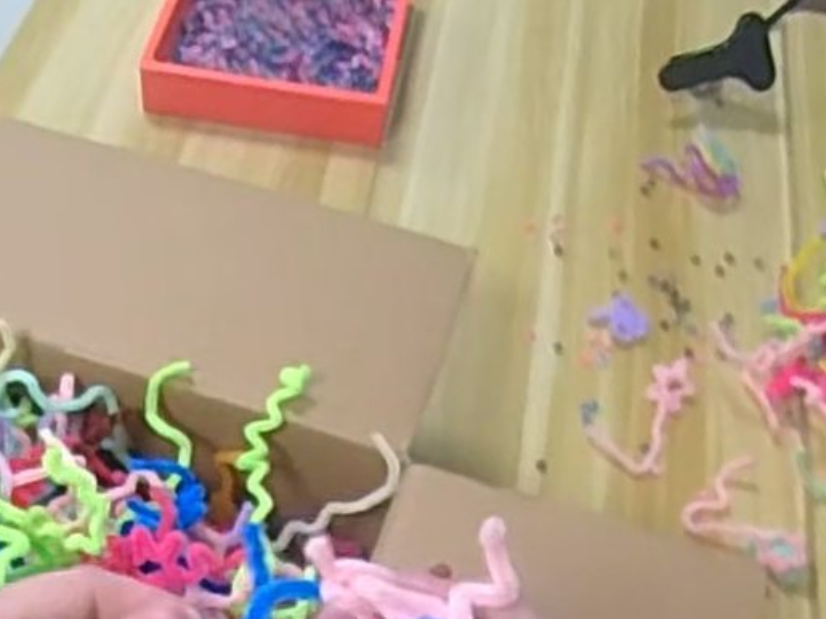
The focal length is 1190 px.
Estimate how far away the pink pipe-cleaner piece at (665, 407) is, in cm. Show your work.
Edge pixels: (654, 364), (654, 476)
Actual span ≈ 9.3 cm
Apparent span = 476 − 364 = 112 px
Distance from the camera = focal length × actual span ÷ apparent span = 1190 × 9.3 ÷ 112 = 98.8 cm
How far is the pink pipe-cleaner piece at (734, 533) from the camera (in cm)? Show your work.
Edge pixels: (707, 485), (805, 581)
Actual span ≈ 10.6 cm
Apparent span = √((805 − 707)² + (581 − 485)²) = 137 px
Distance from the camera = focal length × actual span ÷ apparent span = 1190 × 10.6 ÷ 137 = 92.1 cm
